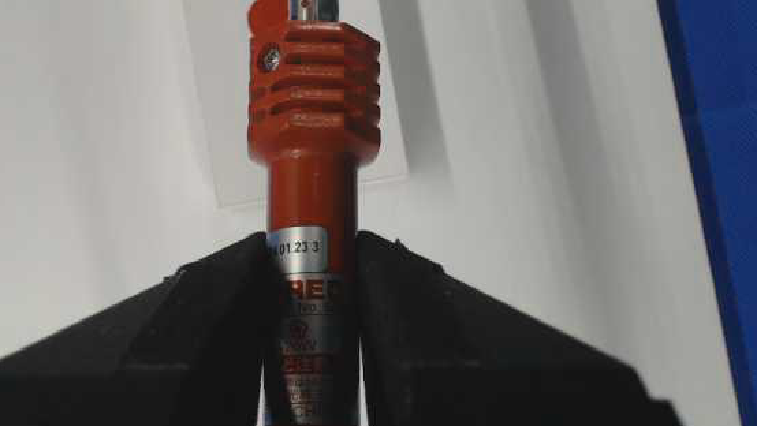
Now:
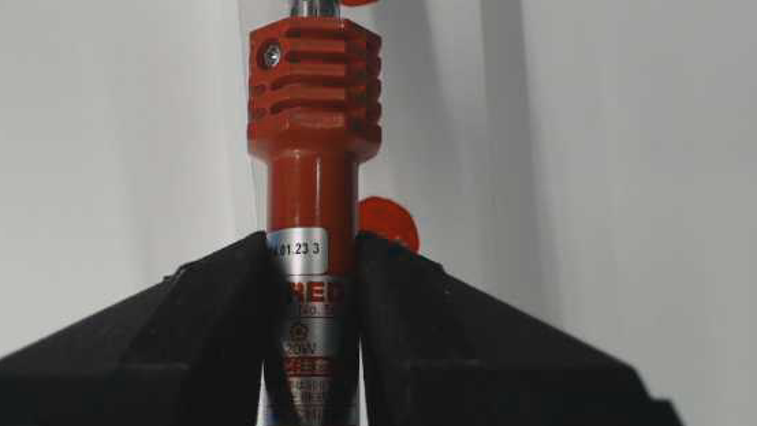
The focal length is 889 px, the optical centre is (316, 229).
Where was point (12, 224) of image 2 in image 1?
[2, 71]
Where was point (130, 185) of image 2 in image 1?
[94, 29]
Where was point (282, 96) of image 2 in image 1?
moved
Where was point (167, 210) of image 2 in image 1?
[125, 47]
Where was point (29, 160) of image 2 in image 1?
[13, 18]
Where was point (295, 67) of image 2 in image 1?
moved
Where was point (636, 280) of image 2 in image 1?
[511, 65]
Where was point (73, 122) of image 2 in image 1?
out of view
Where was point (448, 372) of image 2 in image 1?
on the gripper
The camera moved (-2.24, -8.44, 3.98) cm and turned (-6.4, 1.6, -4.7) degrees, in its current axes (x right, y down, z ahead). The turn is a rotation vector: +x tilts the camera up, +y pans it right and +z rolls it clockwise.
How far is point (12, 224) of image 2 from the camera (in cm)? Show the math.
Match in image 1: (2, 71)
Lens distortion: small
Corrected for the turn = (2, 71) rotated by (6.4, -1.6, 4.7) degrees = (-17, -64)
Disparity in y = -64 − 224 = -288 px
Pixels from centre = -64 − 229 = -293 px
Depth = (focal length × move down − pixels from centre × move ahead) / disparity = (889 × (-8.44) − (-293) × 3.98) / (-288) = (-7503.16 − (-1166.14)) / (-288) = -6337.02 / (-288) = 22.0 cm
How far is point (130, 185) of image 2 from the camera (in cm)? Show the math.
Match in image 1: (94, 29)
Lens distortion: small
Corrected for the turn = (94, 29) rotated by (6.4, -1.6, 4.7) degrees = (82, -100)
Disparity in y = -100 − 185 = -285 px
Pixels from centre = -100 − 229 = -329 px
Depth = (focal length × move down − pixels from centre × move ahead) / disparity = (889 × (-8.44) − (-329) × 3.98) / (-285) = (-7503.16 − (-1309.42)) / (-285) = -6193.74 / (-285) = 21.7 cm
